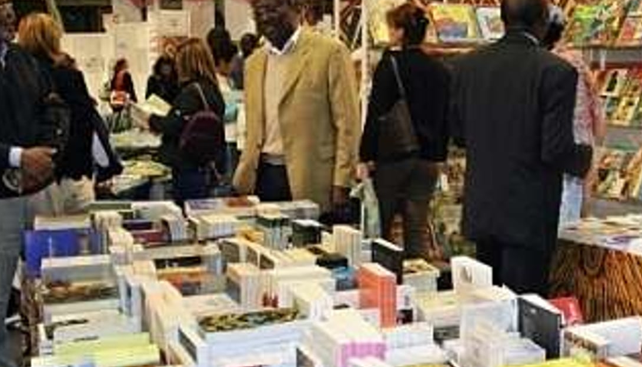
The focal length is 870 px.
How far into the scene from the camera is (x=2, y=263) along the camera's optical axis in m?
3.52

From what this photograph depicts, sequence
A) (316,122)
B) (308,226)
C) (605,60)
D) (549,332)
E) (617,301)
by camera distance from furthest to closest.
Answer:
(605,60), (316,122), (617,301), (308,226), (549,332)

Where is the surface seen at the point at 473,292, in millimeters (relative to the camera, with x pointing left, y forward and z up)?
(-318, 1817, -227)

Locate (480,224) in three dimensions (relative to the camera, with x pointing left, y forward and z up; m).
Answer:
(-0.60, 3.29, -0.15)

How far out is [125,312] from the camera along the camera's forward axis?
2071mm

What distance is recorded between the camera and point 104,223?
9.02 ft

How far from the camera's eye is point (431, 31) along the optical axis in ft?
17.8

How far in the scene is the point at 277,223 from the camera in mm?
2654

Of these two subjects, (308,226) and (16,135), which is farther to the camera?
(16,135)

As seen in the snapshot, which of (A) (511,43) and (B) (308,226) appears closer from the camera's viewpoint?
(B) (308,226)

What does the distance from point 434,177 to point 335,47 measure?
1148 millimetres

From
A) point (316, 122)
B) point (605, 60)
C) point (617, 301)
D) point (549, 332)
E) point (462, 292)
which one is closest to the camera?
point (549, 332)

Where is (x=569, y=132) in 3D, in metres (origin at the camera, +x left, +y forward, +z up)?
(-0.86, 3.01, 0.18)

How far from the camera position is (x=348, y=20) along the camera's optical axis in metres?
5.66

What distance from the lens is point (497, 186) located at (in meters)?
3.21

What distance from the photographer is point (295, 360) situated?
5.14 feet

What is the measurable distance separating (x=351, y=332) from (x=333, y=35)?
13.7ft

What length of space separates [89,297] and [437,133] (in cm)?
264

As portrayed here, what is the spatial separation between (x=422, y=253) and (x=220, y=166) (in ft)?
5.13

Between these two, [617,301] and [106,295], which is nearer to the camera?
[106,295]

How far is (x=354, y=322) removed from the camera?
1.54 metres

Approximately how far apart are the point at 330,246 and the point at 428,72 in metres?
2.17

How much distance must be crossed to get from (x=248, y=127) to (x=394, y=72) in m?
0.85
